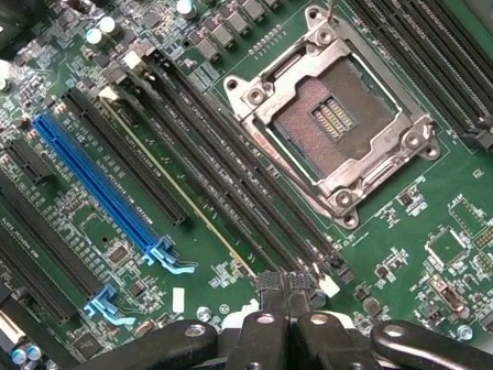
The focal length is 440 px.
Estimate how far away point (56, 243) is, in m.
0.231
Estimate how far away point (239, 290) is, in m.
0.232
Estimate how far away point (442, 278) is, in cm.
23.0
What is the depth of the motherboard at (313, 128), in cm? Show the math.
Actual size ≈ 28.2 cm
Opposite edges: (57, 340), (464, 4)
Size in pixels = sqrt((464 - 57)^2 + (340 - 4)^2) = 528 px
Depth = focal length * actual size / size in pixels = 440 * 28.2 / 528 = 23.5 cm
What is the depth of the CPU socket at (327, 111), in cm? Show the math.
Actual size ≈ 8.2 cm
Opposite edges: (280, 56), (385, 180)
Size in pixels = sqrt((385 - 280)^2 + (180 - 56)^2) = 162 px
Depth = focal length * actual size / size in pixels = 440 * 8.2 / 162 = 22.3 cm
